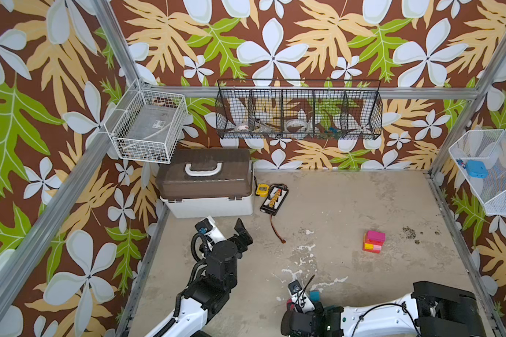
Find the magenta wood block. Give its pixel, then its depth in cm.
(377, 243), 94.0 cm
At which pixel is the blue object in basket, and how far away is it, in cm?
(477, 168), 87.4 cm
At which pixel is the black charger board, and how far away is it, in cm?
(278, 192), 112.8 cm
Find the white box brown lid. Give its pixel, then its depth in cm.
(227, 179), 89.0 cm
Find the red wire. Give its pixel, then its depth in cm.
(283, 240), 100.1 cm
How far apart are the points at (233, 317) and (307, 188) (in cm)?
58.6
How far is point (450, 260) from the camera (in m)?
0.96
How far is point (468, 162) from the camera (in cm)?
90.0
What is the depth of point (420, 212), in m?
1.10
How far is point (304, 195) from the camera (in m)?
1.14
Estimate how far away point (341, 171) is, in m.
1.25
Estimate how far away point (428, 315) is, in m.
0.48
